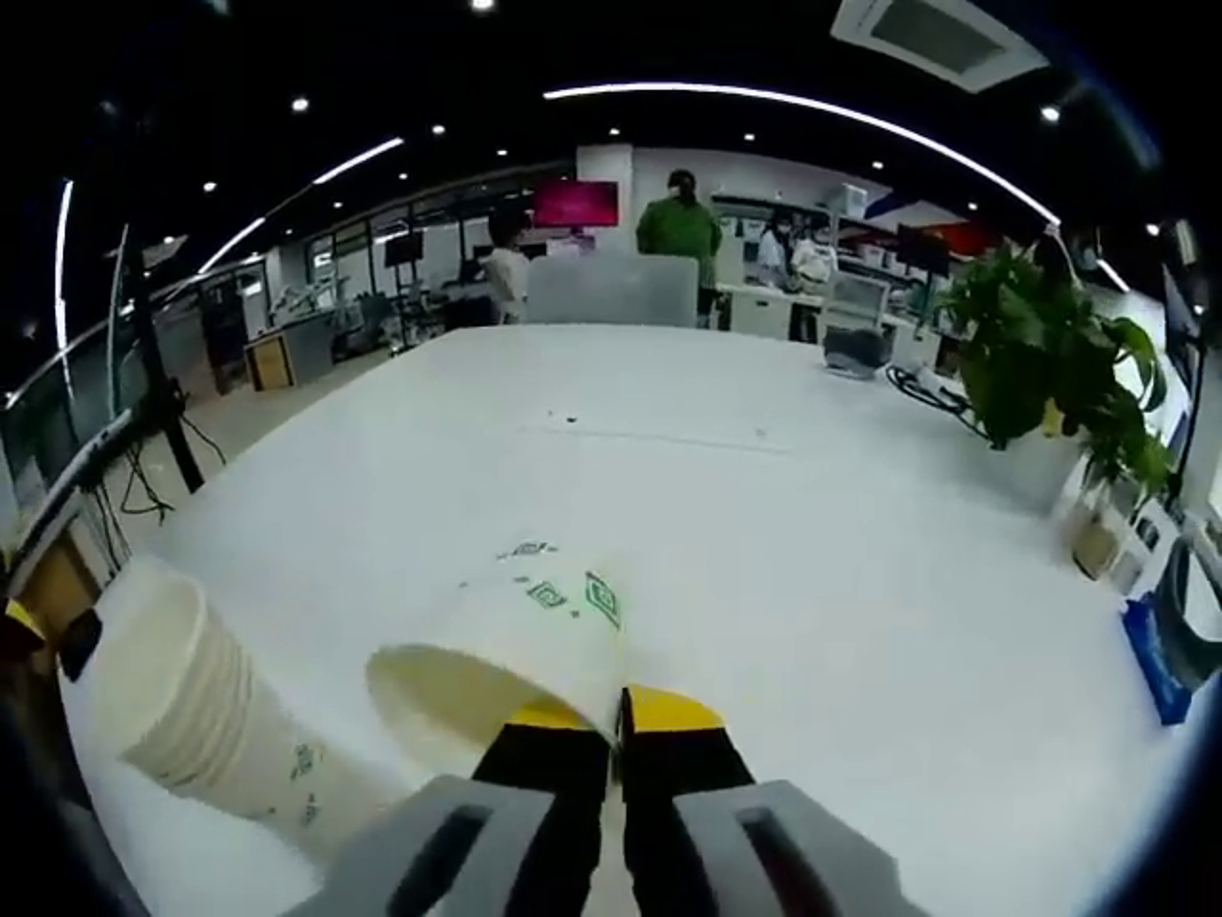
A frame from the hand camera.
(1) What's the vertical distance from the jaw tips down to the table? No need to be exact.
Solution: 6 centimetres
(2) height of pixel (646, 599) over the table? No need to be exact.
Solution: 0 centimetres
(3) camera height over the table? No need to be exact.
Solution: 18 centimetres
